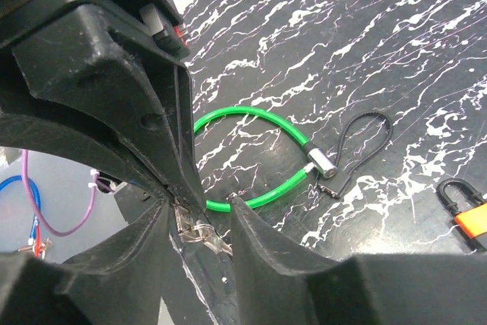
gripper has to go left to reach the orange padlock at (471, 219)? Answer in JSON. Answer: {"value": false}
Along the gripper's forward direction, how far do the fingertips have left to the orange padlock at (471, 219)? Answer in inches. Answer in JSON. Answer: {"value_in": 2.8}
